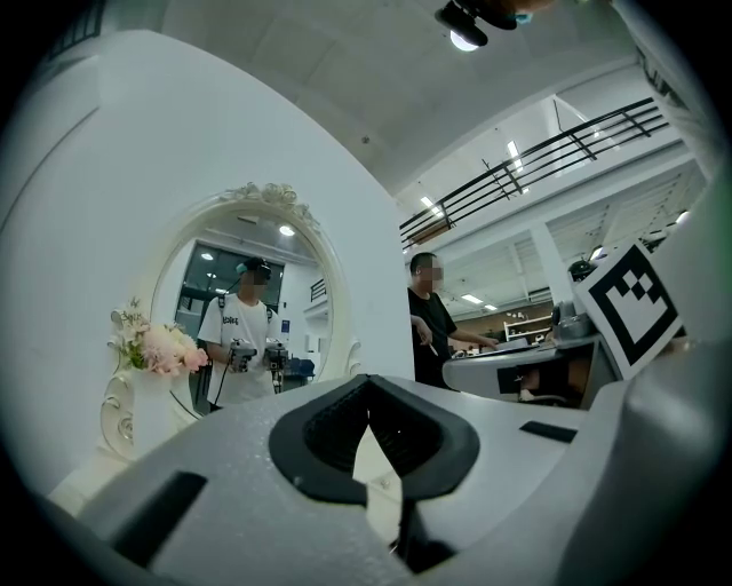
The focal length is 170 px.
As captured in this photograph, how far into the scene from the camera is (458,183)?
11.806 ft

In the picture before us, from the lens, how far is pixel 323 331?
1.572ft

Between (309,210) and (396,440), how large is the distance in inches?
22.79

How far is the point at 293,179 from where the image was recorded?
0.498 metres

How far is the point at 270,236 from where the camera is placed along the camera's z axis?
447 mm

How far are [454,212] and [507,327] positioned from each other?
512.3 centimetres

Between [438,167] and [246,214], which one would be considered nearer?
[246,214]

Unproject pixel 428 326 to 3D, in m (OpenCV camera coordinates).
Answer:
(0.365, 0.210, 0.970)

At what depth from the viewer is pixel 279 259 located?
46.1 centimetres

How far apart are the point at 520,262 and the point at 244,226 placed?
4.045 metres

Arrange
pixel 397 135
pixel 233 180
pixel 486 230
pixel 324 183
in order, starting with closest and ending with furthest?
pixel 233 180 → pixel 324 183 → pixel 486 230 → pixel 397 135

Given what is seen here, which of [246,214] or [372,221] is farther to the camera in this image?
[372,221]

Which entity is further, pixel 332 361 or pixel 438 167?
pixel 438 167

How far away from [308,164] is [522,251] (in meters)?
3.437

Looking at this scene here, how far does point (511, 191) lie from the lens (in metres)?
2.010

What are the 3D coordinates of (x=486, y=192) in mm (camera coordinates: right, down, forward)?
(2179, -1782, 2502)

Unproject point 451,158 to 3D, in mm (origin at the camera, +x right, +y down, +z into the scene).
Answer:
(1917, -2997, 3095)

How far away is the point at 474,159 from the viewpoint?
9.742 feet

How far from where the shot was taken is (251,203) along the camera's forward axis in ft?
1.275

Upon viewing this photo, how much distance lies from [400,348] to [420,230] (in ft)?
9.949

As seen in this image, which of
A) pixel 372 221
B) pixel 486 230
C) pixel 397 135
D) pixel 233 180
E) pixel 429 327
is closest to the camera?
pixel 233 180

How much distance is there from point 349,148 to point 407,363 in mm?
4492

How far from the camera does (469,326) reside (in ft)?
18.851
